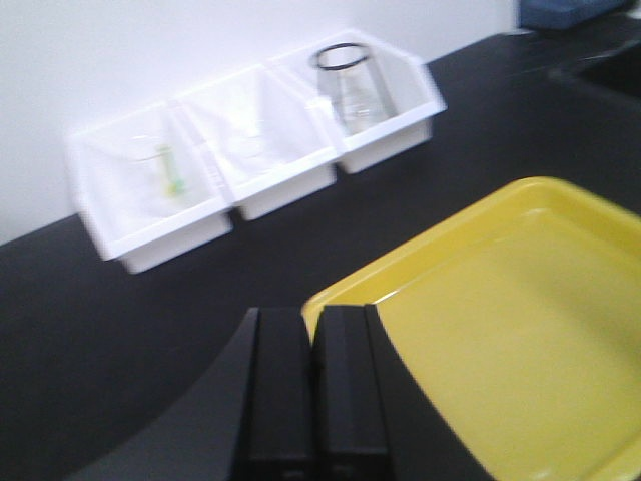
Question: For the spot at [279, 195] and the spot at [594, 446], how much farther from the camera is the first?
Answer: By about 29.2 cm.

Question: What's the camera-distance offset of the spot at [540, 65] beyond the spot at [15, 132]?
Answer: That's about 14.4 cm.

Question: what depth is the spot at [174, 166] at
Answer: Depth: 68.2 cm.

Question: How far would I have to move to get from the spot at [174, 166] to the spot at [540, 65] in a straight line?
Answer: My estimate is 60.6 cm.

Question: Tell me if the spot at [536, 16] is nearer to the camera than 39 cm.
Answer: No

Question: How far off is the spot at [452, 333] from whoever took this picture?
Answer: About 45.9 cm from the camera.

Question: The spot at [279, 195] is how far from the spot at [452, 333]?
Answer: Around 29.1 cm.

